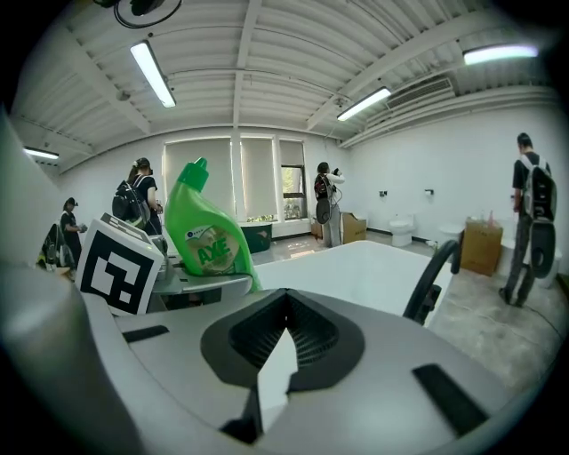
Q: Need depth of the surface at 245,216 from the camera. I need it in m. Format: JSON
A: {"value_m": 2.91}
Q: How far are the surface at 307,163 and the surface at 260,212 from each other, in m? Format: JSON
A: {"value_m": 1.74}
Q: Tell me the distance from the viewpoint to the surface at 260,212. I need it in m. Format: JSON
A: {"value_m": 3.09}
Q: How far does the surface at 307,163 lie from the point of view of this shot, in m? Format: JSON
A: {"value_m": 3.23}
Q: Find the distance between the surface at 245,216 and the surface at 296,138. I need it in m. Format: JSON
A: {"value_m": 2.29}
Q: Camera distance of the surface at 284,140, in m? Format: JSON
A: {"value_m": 3.01}
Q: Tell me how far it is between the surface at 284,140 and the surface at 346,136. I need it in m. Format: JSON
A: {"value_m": 1.79}
